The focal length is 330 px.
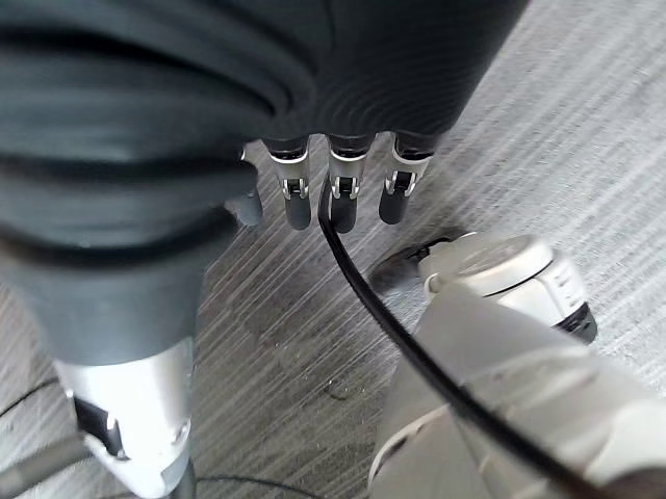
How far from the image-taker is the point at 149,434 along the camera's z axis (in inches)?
3.11

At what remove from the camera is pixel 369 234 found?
0.600m

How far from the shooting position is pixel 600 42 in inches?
18.60

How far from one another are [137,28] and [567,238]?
0.652 metres

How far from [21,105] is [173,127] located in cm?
1.8

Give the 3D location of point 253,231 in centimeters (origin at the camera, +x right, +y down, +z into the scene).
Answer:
(-12.7, -7.1, 65.4)

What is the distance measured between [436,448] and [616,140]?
1.891 feet

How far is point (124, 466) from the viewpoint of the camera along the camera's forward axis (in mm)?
86

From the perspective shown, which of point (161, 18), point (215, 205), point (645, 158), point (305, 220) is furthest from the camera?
point (645, 158)

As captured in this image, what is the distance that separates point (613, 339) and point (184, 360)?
2.323ft

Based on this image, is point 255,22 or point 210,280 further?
point 210,280

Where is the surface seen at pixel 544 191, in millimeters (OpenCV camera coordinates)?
(364, -121, 527)

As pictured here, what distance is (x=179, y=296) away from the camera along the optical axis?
6.7 centimetres

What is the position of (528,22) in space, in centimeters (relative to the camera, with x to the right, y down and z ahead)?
(31.5, -36.6, 48.7)

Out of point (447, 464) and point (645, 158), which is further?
point (645, 158)

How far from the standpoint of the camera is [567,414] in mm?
158

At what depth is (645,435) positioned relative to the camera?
14.2cm

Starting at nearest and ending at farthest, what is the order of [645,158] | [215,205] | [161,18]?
1. [161,18]
2. [215,205]
3. [645,158]

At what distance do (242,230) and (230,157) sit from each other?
609mm

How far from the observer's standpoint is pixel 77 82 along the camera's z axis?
41 mm

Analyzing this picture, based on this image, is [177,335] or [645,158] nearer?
[177,335]

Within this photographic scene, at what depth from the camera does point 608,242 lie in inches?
20.52

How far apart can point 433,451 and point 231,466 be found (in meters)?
0.767
